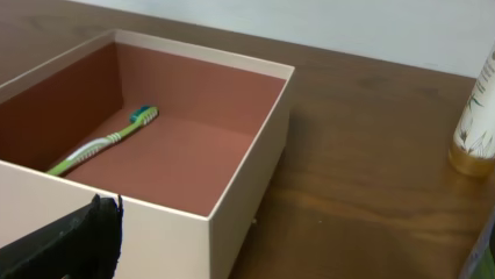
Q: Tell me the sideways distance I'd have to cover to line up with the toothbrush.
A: Something like 166 mm left.
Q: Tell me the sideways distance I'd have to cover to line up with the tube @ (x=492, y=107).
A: Something like 168 mm right.
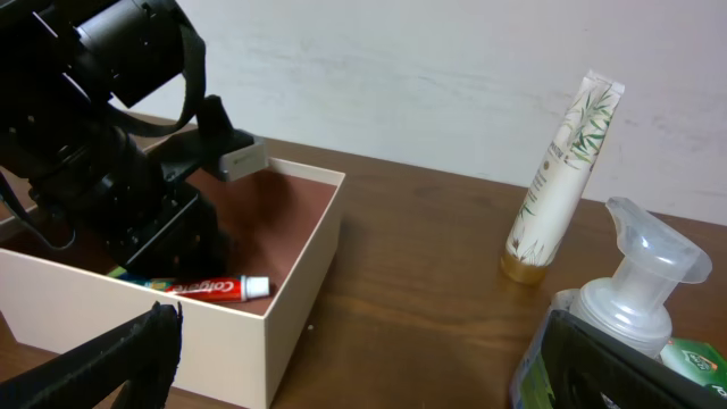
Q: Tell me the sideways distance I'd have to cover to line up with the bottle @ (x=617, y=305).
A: Something like 129 mm right.
